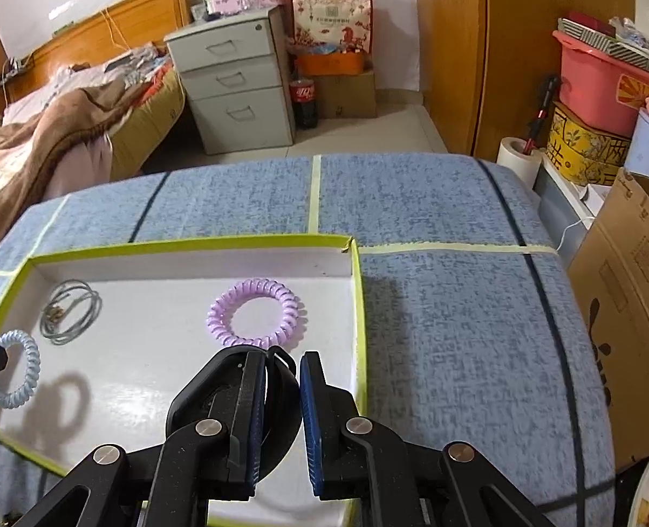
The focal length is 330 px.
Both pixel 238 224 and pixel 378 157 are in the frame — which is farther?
pixel 378 157

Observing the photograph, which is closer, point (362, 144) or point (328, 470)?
point (328, 470)

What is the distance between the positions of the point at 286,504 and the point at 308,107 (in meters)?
1.42

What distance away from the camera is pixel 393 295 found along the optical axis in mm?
195

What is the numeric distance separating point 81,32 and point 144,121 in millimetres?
1047

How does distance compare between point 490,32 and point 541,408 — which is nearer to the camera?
point 541,408

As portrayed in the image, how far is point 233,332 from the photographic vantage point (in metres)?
0.18

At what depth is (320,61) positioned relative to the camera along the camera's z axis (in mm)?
1218

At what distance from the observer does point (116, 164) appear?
0.78m

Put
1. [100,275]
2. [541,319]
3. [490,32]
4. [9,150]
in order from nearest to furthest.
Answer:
[541,319], [100,275], [490,32], [9,150]

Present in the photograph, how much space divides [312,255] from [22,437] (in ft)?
0.78

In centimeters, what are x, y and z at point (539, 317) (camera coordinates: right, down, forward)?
(13.6, 3.1, 17.4)

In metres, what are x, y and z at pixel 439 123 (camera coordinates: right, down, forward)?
(0.484, -0.571, 1.223)

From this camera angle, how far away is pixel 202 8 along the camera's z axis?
1121 mm

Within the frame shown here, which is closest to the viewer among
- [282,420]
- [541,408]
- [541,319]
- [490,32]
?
[282,420]

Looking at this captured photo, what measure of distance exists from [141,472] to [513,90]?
3.315 ft

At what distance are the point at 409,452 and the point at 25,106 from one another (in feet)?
6.97

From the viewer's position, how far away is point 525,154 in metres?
0.79

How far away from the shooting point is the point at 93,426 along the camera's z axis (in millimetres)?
142

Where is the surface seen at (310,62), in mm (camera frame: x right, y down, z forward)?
(-32, -852, 1220)

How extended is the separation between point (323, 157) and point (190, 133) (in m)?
1.37

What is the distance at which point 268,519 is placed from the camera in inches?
4.53

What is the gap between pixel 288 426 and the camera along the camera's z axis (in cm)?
10.8
